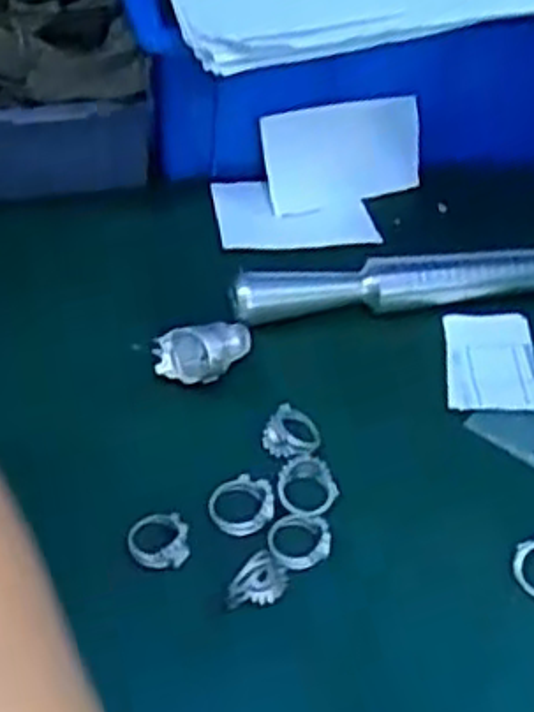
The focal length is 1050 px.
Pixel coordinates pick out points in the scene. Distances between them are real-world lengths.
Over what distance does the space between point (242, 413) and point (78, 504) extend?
7.3 cm

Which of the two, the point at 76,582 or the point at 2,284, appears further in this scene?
the point at 2,284

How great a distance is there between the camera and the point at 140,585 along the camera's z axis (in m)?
0.361

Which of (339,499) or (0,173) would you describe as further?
(0,173)

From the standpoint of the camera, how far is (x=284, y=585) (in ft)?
1.193

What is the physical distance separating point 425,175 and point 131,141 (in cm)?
14.2

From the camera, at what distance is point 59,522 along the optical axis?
374 mm

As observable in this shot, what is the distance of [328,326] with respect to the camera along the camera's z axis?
0.449 metres

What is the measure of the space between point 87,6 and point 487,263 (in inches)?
8.55

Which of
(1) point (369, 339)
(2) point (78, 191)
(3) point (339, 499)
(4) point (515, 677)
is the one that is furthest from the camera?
(2) point (78, 191)

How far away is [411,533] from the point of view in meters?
0.387

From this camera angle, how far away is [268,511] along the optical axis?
380mm

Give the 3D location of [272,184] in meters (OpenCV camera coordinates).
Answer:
(0.002, -0.080, 0.489)

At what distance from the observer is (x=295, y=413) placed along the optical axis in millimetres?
413

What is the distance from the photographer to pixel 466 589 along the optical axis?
37.3 centimetres

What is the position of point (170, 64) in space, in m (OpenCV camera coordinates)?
(-0.042, -0.125, 0.447)

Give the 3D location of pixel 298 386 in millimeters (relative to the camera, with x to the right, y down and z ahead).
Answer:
(12, 12, 424)

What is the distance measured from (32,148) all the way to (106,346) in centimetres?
10.0

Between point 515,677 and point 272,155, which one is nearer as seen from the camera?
point 515,677

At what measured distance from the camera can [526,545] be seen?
377 mm

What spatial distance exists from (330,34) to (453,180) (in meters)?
0.130

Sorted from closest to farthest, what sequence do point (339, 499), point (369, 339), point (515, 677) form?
point (515, 677) < point (339, 499) < point (369, 339)

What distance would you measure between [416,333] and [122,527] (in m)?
0.156
